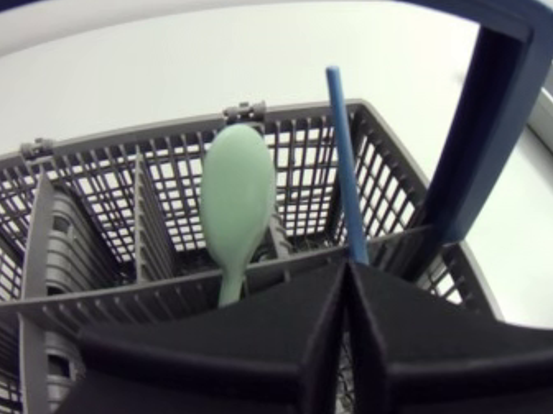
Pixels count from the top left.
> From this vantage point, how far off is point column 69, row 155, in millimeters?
Looks like 145 mm.
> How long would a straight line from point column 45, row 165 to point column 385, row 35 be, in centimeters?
roughly 44.6 cm
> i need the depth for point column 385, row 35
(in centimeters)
Around 44.8 cm.
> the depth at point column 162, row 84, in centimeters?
It's roughly 36.2 cm from the lens.
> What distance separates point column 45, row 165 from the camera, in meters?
About 0.145 m.
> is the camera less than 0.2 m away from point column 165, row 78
No.
